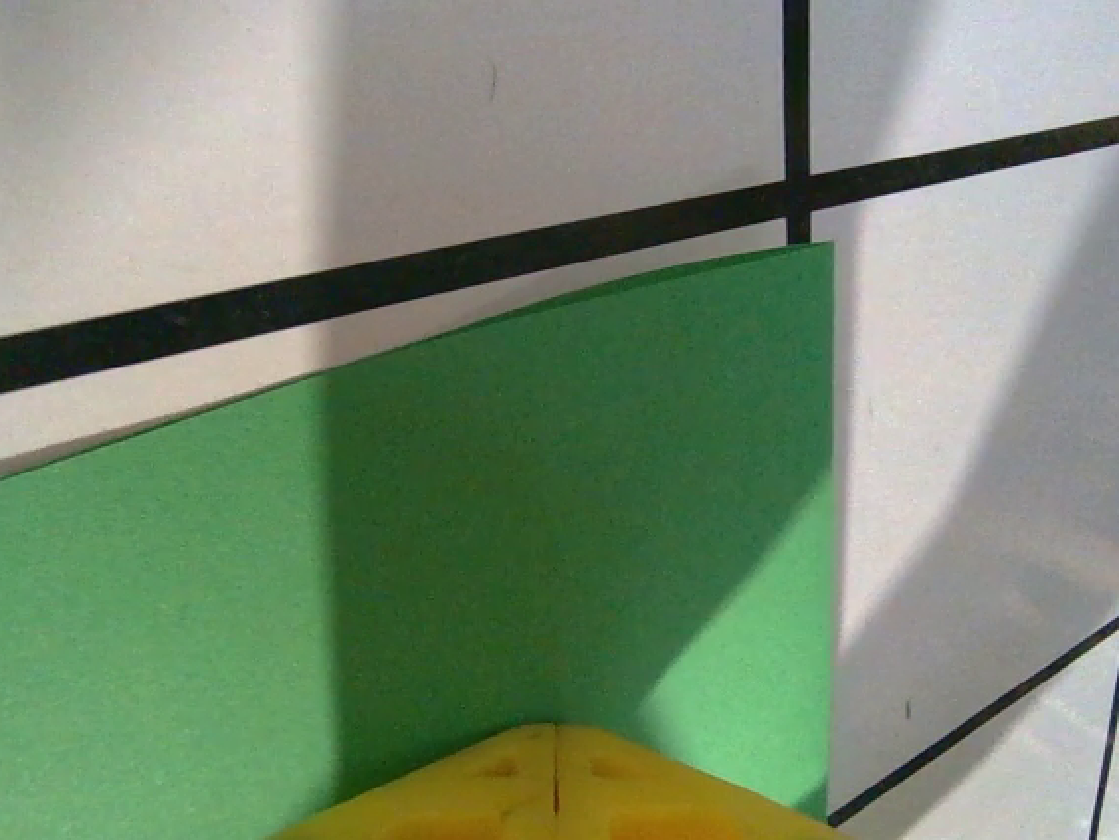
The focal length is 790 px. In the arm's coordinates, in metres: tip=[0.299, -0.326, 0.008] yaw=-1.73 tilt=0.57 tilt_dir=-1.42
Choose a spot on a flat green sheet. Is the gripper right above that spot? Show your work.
Flat green sheet: at (498, 557)
Where the gripper would land: (544, 765)
Error right in the image ~ -0.007 m
Error up in the image ~ 0.029 m
Image right, in the arm's axes = (cos(yaw), sin(yaw)) = (cos(-1.73), sin(-1.73)) = (-0.159, -0.987)
Image up, in the arm's axes = (-sin(yaw), cos(yaw)) = (0.987, -0.159)
Move = error right * image right + error up * image up = -0.007 * (-0.159, -0.987) + 0.029 * (0.987, -0.159) = (0.030, 0.002) m
Target = tip + move = (0.299, -0.326) + (0.030, 0.002) = (0.329, -0.324) m
Length of the move = sqrt(0.030**2 + 0.002**2) = 0.030 m
Lined up (within 0.02 m)? 0.030 >= 0.02, so no
